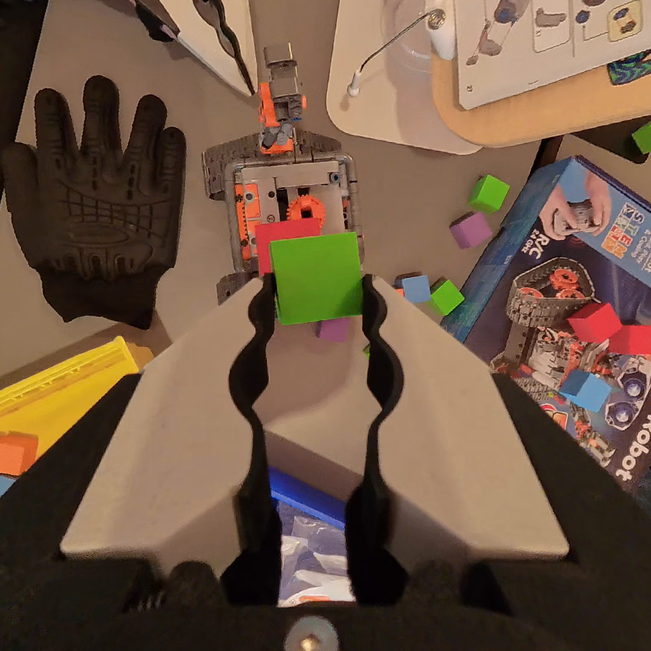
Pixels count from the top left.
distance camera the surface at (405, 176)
46.6 cm
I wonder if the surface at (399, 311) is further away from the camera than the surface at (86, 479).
yes
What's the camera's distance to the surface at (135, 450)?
7.6 cm
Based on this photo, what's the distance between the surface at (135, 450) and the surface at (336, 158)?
30.4 cm
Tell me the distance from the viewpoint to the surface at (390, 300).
11.8 cm
